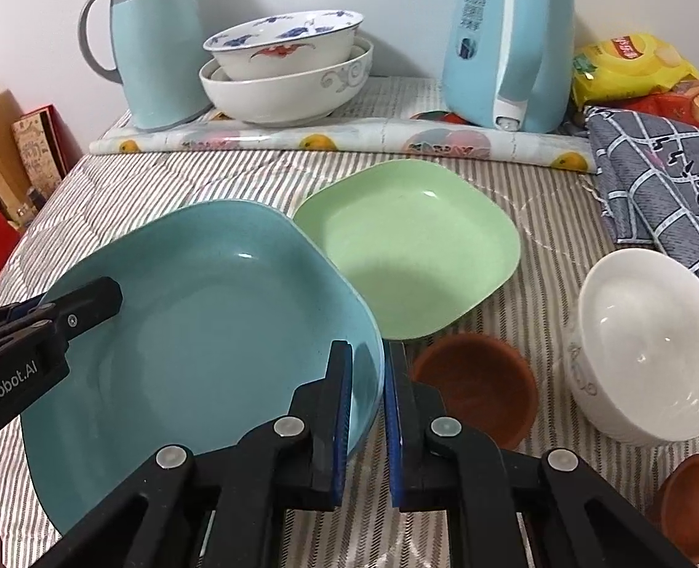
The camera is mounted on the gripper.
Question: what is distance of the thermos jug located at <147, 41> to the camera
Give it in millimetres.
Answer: Around 329 millimetres.

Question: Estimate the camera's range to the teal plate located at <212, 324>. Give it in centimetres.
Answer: 16.3 centimetres, roughly.

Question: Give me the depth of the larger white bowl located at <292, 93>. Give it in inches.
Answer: I'd say 12.4 inches.

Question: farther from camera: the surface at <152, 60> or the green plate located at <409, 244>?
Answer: The surface at <152, 60> is further.

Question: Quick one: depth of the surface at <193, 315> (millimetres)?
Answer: I'd say 166 millimetres.

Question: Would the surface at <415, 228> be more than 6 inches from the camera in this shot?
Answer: yes

